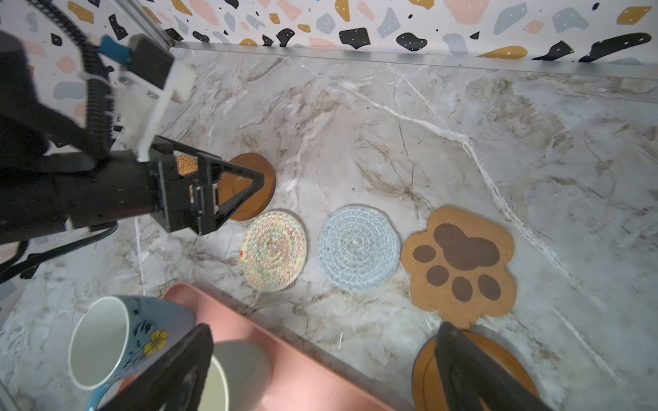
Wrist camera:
[request] Okay, how far behind the surface at x=134, y=173 does the surface at x=530, y=347 sit?
[reply] about 3.2 cm
[request] Okay, how far behind the surface at x=351, y=227 does the surface at x=242, y=124 sit?
[reply] about 12.5 cm
[request] Okay, how far behind the surface at x=61, y=230 does the surface at x=354, y=87 sit?
[reply] about 21.7 cm
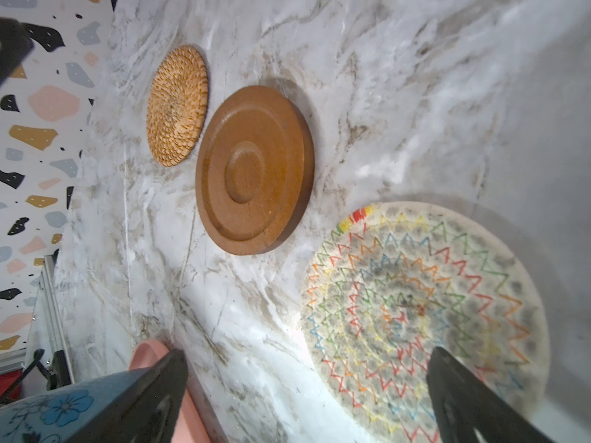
[request] Okay, how far behind the surface at x=521, y=233 does the surface at x=59, y=113 sit?
[reply] about 35.7 cm
[request] Okay, how far behind the surface at x=582, y=374 does the surface at x=161, y=250 sit?
[reply] about 18.1 cm
[request] Okay, how far behind the surface at x=304, y=359 does the surface at x=37, y=285 sit?
[reply] about 44.4 cm
